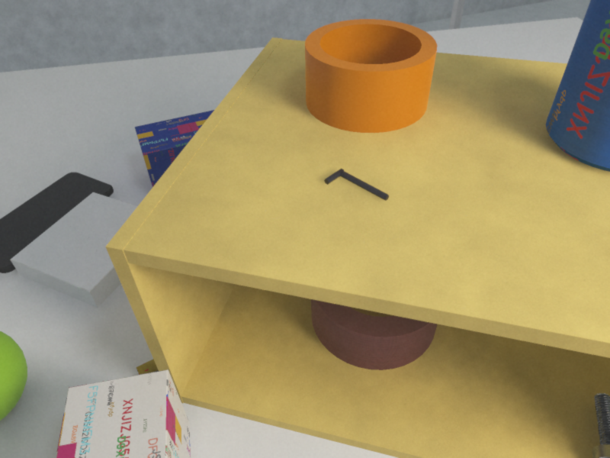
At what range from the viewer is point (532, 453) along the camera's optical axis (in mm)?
348

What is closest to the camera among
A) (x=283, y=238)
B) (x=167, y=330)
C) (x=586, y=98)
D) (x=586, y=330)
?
(x=586, y=330)

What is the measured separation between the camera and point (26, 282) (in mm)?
493

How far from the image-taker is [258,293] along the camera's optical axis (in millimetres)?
462

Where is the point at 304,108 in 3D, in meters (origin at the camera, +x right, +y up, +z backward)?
(0.000, 0.098, -0.386)

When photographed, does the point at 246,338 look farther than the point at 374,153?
Yes

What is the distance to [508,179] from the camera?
1.026 ft

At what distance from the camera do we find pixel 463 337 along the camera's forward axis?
42.2cm

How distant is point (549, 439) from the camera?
0.355 meters

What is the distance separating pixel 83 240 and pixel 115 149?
213mm

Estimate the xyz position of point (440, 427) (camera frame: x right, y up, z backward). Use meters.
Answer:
(0.103, -0.151, -0.363)

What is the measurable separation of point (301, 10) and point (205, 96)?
210.6 centimetres

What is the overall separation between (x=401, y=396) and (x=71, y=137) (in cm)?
58.7

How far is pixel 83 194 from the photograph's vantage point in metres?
0.585

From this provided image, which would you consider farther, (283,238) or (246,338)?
(246,338)

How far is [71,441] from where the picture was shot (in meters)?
0.290

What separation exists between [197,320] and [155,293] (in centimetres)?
8.4
